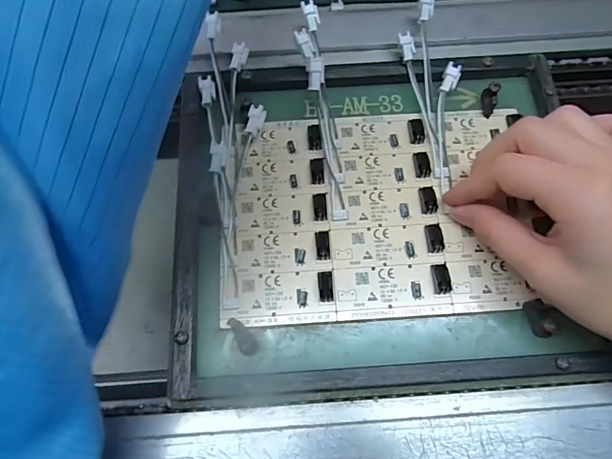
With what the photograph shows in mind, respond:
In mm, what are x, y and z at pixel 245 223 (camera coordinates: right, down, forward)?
(-36, -4, 256)

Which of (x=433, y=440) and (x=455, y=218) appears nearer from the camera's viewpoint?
(x=433, y=440)

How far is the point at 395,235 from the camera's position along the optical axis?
251 mm

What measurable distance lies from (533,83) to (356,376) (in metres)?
0.22

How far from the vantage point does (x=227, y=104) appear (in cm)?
27.4

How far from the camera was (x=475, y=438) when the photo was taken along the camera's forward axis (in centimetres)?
20.6

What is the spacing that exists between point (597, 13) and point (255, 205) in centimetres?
28.3

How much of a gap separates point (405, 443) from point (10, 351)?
17.2 cm

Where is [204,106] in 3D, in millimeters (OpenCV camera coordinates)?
(-64, -78, 269)

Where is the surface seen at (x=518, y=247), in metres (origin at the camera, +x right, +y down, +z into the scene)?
(0.107, 0.009, 0.211)

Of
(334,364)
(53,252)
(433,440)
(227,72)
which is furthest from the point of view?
(227,72)

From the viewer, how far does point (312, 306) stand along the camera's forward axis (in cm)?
23.8

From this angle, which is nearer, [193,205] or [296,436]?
[296,436]

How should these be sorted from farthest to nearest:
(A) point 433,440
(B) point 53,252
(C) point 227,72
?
(C) point 227,72 > (A) point 433,440 > (B) point 53,252

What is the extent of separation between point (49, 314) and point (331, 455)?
0.14 meters

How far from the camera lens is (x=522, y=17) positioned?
29.6 cm

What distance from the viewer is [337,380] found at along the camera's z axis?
216 mm

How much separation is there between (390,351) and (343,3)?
24.4 centimetres

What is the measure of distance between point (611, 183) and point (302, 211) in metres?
0.15

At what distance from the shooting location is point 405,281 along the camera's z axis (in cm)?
24.2

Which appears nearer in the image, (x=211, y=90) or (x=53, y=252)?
(x=53, y=252)

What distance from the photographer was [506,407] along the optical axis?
214mm

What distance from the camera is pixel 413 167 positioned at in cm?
26.5
